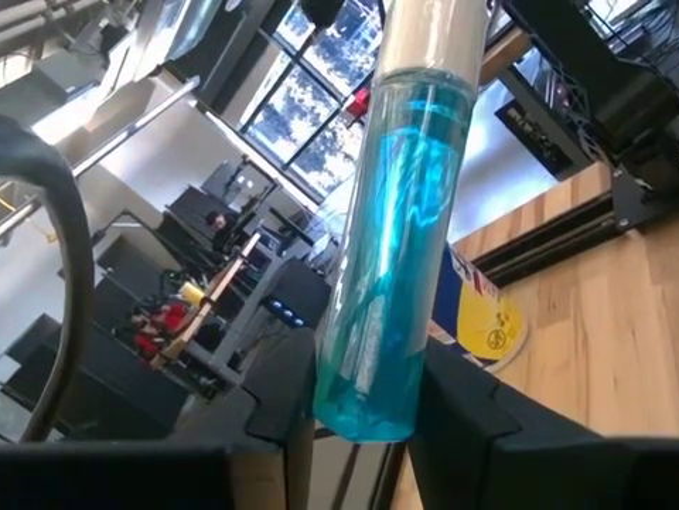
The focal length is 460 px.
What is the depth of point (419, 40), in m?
0.087
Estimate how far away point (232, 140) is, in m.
5.118
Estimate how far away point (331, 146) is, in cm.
512.8
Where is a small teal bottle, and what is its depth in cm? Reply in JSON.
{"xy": [423, 94], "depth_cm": 8.4}
